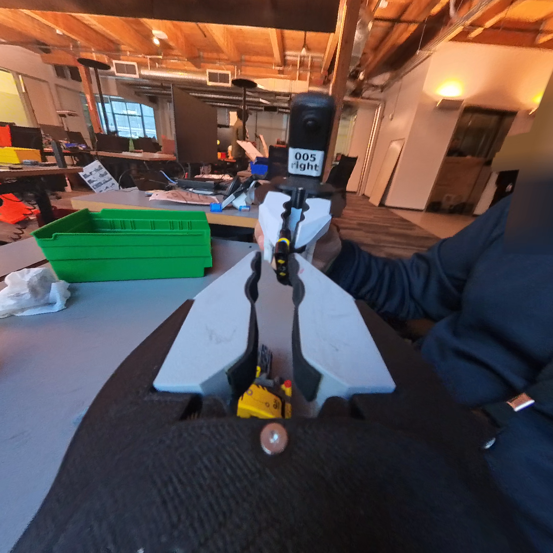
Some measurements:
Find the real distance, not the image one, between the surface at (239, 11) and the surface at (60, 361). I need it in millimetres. approximately 4360 mm
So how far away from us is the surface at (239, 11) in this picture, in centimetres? approximately 293.7 cm
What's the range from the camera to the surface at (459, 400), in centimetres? approximately 22.6 cm
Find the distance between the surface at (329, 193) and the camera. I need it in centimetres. approximately 24.9 cm
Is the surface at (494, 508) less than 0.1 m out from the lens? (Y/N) Y
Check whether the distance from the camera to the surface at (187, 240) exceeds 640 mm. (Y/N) N
